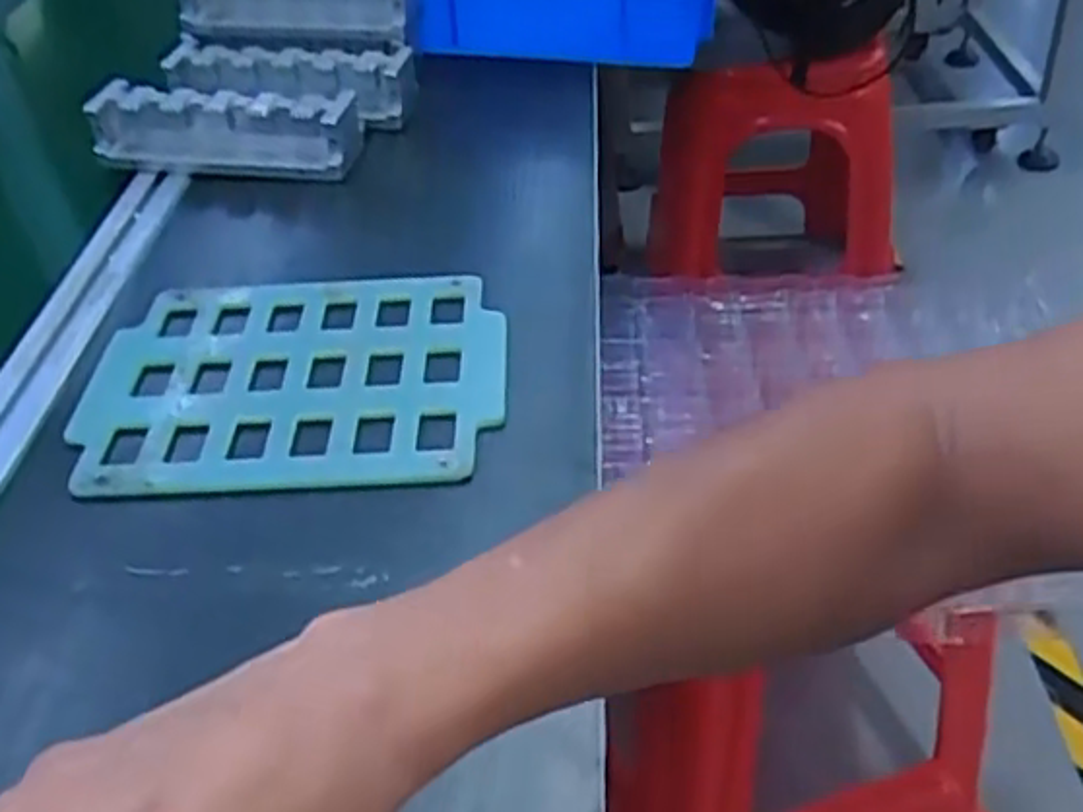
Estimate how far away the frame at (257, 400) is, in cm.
59.4
